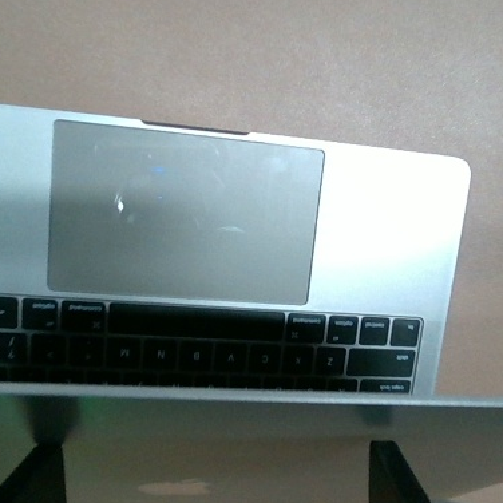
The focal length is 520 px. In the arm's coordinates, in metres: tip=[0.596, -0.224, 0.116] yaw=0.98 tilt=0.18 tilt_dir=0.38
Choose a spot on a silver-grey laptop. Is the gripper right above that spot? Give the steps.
Silver-grey laptop: at (383, 221)
Spot straight below the gripper: (219, 452)
Offset right in the picture ≈ 0.101 m
Offset up in the picture ≈ 0.057 m
Picture right, in the arm's axes = (cos(yaw), sin(yaw)) = (cos(0.98), sin(0.98)) = (0.557, 0.830)
Picture up, in the arm's axes = (-sin(yaw), cos(yaw)) = (-0.830, 0.557)
Move = offset right · picture right + offset up · picture up = 0.101 · (0.557, 0.830) + 0.057 · (-0.830, 0.557) = (0.009, 0.116) m
Target = tip + move = (0.596, -0.224) + (0.009, 0.116) = (0.605, -0.108) m
Length of the move = √(0.009² + 0.116²) = 0.116 m
Lined up (within 0.02 m)? 0.116 ≥ 0.02, so no
